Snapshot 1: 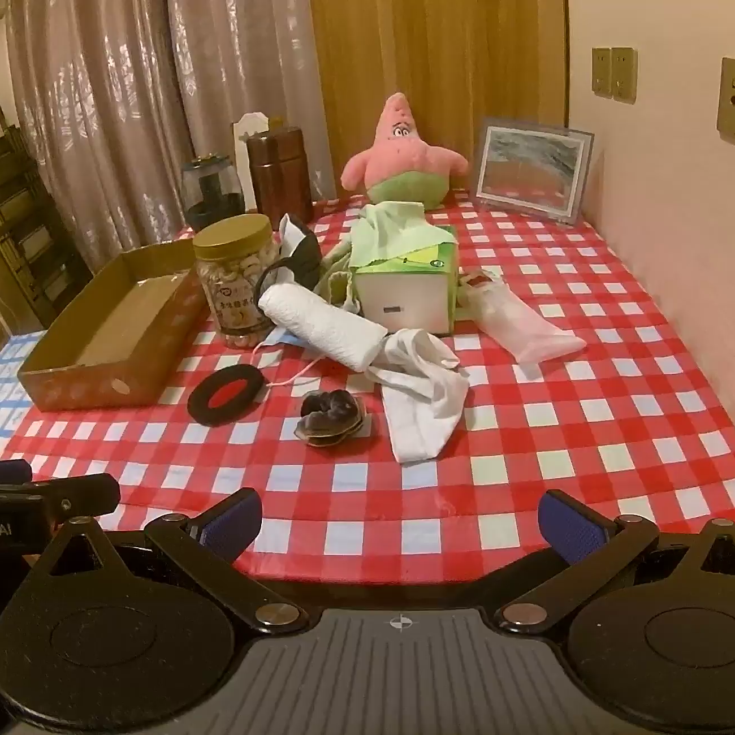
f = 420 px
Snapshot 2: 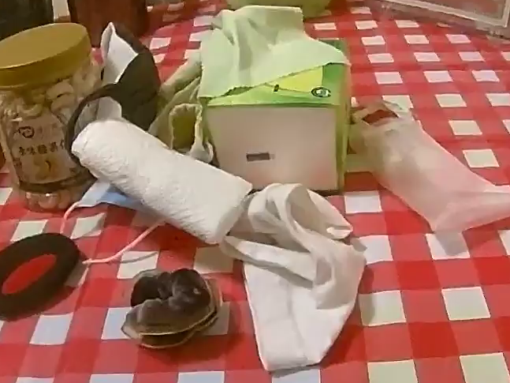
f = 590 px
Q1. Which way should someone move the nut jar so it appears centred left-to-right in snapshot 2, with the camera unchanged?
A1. Right.

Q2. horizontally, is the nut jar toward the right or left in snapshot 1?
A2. Left.

